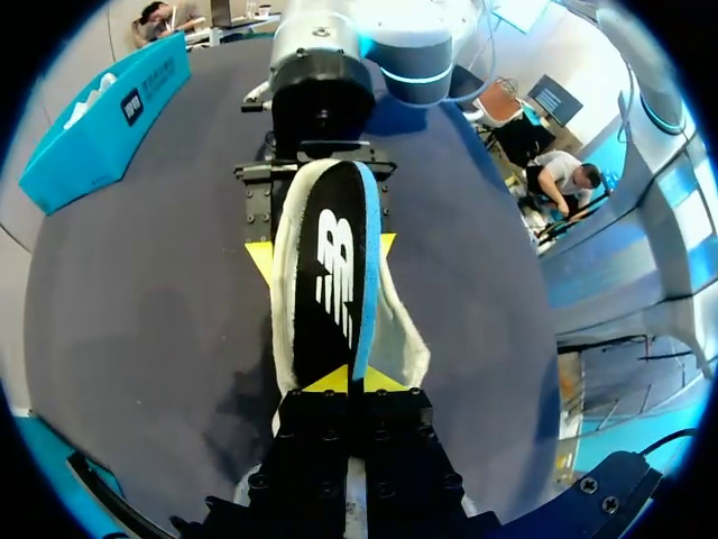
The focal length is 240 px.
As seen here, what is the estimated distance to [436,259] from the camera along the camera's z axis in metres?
0.26

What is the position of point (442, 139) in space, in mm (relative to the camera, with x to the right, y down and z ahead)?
(147, -233, 343)

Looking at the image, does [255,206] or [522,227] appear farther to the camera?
[522,227]

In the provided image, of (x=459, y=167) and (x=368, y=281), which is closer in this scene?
(x=368, y=281)

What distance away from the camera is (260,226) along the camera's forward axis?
0.531ft

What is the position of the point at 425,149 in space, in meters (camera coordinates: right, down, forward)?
(0.106, -0.193, 0.320)

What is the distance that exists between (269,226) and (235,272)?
73 millimetres

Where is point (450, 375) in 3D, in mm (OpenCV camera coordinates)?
(95, 103, 214)

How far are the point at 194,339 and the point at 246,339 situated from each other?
2.08 inches

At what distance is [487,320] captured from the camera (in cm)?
24.4

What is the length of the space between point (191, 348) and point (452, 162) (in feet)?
1.38

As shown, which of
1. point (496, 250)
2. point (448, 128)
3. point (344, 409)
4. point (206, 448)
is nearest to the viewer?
point (344, 409)

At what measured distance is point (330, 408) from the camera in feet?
0.25

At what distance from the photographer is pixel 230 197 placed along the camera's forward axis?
0.23 meters

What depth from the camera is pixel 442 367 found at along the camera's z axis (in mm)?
216

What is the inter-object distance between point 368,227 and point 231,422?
200 millimetres

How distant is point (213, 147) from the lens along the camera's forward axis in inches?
9.62

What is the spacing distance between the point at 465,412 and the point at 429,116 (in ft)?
1.57

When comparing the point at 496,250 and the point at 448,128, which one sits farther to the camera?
the point at 448,128

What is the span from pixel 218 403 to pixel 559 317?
762 millimetres

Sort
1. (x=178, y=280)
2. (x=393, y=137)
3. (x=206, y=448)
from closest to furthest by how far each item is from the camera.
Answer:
(x=206, y=448) → (x=178, y=280) → (x=393, y=137)

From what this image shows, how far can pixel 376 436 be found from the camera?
65 millimetres

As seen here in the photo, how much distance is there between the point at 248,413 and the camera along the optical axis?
0.542 ft
